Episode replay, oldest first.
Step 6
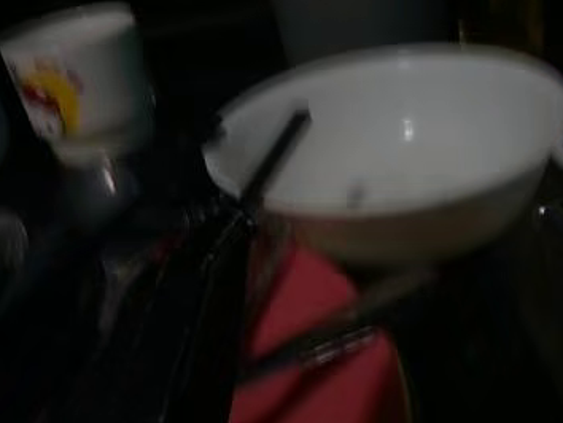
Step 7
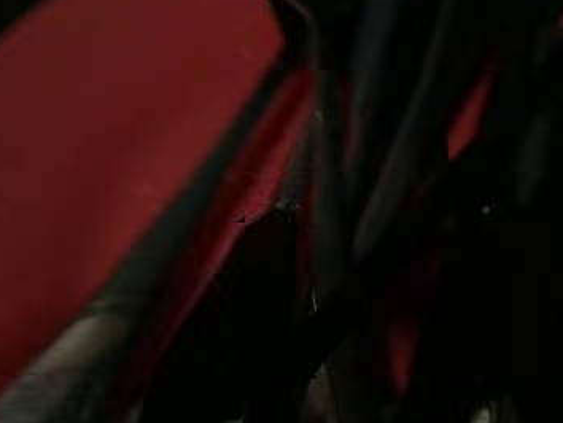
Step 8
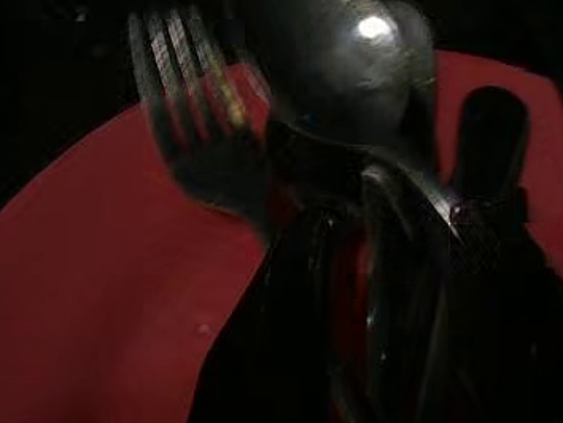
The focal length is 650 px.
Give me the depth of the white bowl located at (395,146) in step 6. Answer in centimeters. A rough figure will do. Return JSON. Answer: {"estimate_cm": 34}
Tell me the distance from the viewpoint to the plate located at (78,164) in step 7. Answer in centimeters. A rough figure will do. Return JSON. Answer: {"estimate_cm": 15}
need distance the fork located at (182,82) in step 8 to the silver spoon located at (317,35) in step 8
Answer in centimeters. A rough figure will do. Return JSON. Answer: {"estimate_cm": 5}
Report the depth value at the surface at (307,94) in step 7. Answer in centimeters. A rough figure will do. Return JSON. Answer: {"estimate_cm": 14}
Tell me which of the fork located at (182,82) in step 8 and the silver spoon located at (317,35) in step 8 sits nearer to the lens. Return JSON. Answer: {"estimate": "silver spoon"}
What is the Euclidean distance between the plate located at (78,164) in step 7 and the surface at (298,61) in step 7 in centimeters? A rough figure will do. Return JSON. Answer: {"estimate_cm": 5}
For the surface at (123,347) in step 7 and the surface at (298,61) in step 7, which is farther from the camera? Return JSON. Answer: {"estimate": "surface at (298,61) in step 7"}
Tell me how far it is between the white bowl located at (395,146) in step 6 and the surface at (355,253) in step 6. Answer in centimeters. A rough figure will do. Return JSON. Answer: {"estimate_cm": 11}
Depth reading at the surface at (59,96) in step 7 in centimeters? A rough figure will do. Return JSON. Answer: {"estimate_cm": 15}
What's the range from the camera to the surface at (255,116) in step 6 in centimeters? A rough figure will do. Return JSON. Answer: {"estimate_cm": 33}
